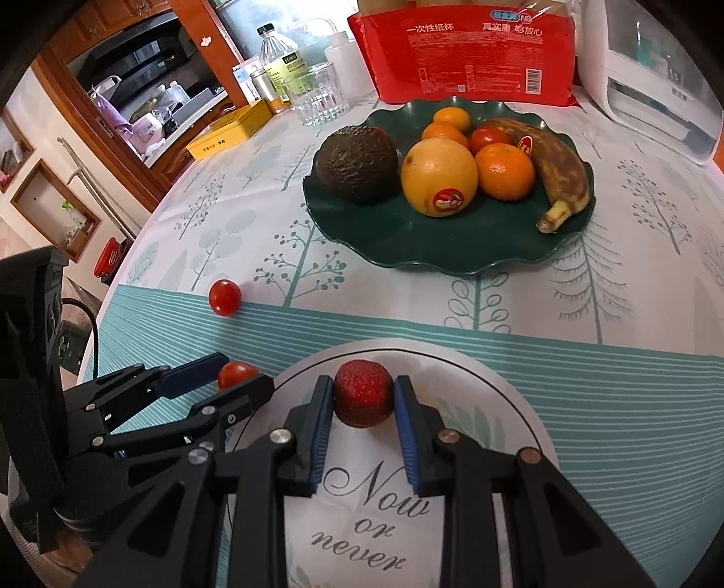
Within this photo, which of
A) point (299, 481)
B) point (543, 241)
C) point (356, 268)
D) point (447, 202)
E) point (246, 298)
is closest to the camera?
point (299, 481)

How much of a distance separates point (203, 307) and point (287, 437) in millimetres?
195

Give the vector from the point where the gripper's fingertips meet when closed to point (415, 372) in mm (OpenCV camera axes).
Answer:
(27, -3, 16)

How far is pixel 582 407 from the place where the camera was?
10.7 centimetres

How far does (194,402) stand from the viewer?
180 millimetres

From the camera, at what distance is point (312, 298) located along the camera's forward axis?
0.19 meters

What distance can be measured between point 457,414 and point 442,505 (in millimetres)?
49

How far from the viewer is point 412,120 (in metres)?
0.24

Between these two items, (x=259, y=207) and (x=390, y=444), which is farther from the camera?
(x=259, y=207)

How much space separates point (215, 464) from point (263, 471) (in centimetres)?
1.7

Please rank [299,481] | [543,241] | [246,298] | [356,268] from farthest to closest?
[246,298] > [356,268] > [543,241] > [299,481]

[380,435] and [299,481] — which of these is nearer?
[299,481]

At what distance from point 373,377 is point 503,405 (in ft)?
0.23

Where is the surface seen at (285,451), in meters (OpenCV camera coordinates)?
(-0.023, 0.042, 0.072)

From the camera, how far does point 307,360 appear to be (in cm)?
16.8

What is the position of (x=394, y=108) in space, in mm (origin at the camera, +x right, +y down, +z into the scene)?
(43, -276, 301)

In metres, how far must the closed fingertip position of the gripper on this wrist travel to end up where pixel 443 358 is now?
0.05

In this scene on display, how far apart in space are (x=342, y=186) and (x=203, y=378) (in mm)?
163

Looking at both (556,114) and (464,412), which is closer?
(464,412)

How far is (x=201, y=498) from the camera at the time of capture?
48 mm

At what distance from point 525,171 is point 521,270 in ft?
0.23

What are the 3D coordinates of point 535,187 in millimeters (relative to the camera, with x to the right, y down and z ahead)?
(130, -93, 164)

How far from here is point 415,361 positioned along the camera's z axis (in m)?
0.15

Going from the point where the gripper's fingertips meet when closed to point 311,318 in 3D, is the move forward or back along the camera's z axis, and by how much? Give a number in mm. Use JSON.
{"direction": "forward", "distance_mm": 52}

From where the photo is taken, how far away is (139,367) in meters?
0.14

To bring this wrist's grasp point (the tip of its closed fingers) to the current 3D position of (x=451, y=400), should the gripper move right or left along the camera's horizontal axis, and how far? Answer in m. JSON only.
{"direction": "right", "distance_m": 0.045}

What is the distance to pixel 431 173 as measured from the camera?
0.486 feet
